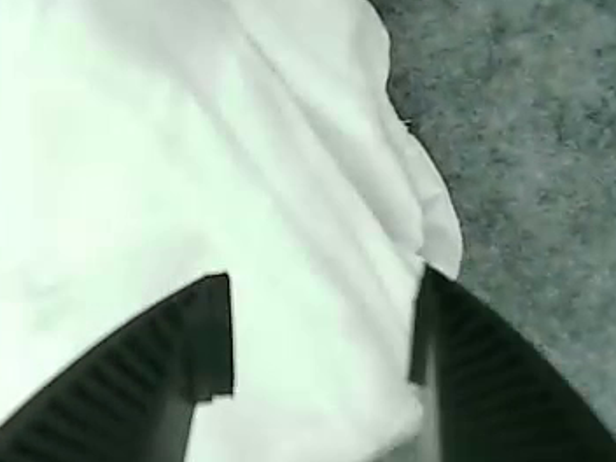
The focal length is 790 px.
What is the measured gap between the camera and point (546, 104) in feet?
0.680

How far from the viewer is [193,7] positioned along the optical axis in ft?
0.600

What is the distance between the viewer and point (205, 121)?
0.611ft

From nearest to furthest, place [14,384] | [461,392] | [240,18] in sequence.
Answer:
1. [461,392]
2. [240,18]
3. [14,384]

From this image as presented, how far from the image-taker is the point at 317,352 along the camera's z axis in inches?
7.85

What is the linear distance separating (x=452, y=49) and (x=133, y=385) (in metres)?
0.134

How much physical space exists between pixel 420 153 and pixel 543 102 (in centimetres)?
3.6

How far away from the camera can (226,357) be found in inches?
4.83

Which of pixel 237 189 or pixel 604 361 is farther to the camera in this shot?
pixel 604 361

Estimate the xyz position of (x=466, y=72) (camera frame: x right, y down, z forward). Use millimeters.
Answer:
(41, -41, 205)

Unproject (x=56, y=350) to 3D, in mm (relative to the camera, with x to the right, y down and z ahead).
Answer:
(-64, 30, 202)

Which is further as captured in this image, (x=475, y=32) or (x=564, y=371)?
(x=564, y=371)

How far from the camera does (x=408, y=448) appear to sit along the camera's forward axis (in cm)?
22.9

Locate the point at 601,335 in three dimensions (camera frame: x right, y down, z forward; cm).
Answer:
(8.0, 2.8, 22.2)

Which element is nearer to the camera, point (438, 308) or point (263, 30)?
point (438, 308)

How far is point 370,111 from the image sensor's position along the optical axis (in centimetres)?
18.9

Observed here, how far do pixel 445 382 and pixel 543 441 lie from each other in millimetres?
15

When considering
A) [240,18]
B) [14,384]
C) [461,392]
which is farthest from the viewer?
[14,384]

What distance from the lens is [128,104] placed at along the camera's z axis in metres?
0.186

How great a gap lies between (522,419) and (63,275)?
135 mm

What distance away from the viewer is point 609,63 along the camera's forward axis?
20.5 cm

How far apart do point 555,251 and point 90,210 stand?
123 mm
